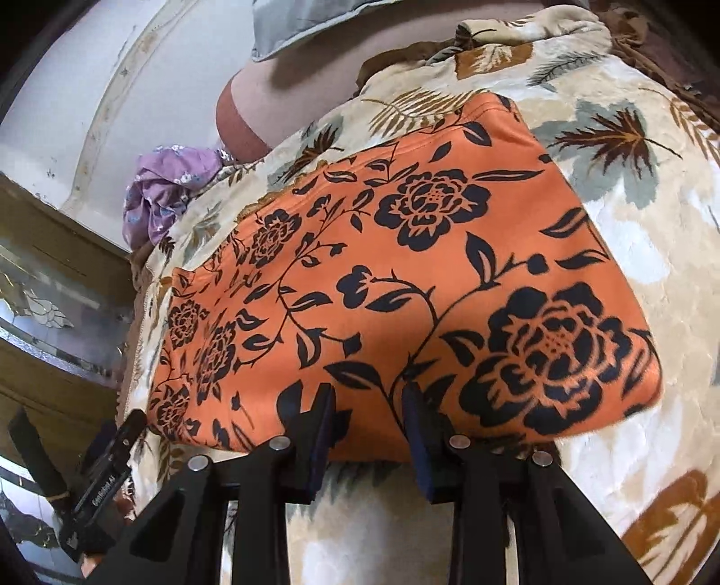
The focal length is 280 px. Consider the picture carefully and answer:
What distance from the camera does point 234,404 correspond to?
6.64 inches

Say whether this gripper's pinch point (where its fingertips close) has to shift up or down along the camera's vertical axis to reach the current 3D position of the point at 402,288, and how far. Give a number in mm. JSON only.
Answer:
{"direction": "up", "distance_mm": 53}

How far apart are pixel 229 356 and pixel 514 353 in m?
0.195

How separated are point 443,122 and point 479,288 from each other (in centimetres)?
17.4

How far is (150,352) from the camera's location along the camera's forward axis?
0.444 meters

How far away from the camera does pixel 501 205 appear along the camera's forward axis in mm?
144

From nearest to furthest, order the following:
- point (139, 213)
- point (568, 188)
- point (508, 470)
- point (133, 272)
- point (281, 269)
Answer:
1. point (508, 470)
2. point (568, 188)
3. point (281, 269)
4. point (139, 213)
5. point (133, 272)

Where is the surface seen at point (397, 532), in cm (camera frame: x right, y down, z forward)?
(1.8, 12.3, 12.3)

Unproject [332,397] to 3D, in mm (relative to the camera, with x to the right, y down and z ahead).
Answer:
(-14, 34, 114)

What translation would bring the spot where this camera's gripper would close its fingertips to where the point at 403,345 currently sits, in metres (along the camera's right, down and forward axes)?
(0.018, -0.022, 0.011)

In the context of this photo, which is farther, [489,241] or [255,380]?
[255,380]

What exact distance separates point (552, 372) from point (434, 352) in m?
0.058

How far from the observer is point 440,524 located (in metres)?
0.114

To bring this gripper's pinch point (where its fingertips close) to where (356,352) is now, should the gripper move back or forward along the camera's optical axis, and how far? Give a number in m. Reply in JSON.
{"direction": "forward", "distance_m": 0.021}

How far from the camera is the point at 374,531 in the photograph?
0.130 metres

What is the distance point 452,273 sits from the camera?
14.3 centimetres

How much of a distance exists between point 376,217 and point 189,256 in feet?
1.476

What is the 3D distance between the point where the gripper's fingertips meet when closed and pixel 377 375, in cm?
1.3

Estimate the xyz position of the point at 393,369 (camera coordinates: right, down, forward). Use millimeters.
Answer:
(14, 26, 137)

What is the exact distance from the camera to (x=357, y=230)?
0.195m

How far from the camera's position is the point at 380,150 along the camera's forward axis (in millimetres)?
224

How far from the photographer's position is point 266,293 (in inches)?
8.39

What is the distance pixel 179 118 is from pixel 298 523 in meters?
0.995

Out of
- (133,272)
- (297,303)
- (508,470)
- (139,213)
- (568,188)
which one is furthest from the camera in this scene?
(133,272)

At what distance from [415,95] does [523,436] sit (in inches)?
15.85

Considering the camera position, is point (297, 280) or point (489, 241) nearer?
point (489, 241)

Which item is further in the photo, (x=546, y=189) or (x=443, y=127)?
(x=443, y=127)
